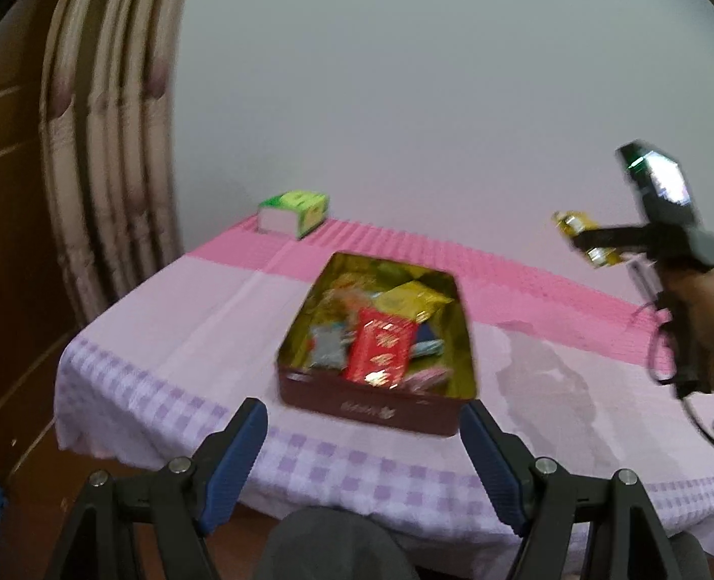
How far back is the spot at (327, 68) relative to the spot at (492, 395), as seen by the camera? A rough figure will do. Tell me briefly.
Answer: By about 26 cm.
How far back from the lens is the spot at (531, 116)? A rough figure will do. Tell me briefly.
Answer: Somewhere near 50 cm.
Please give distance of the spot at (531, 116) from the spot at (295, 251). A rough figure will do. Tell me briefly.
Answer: The distance is about 55 cm.
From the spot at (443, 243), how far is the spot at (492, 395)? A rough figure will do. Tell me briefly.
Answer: It comes to 43 cm.
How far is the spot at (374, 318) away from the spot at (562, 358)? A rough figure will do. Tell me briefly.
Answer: It's about 29 cm.
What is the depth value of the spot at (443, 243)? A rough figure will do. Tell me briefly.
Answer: 66 cm.
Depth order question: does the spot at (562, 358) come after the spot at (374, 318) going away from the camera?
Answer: yes
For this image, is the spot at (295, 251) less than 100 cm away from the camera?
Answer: yes
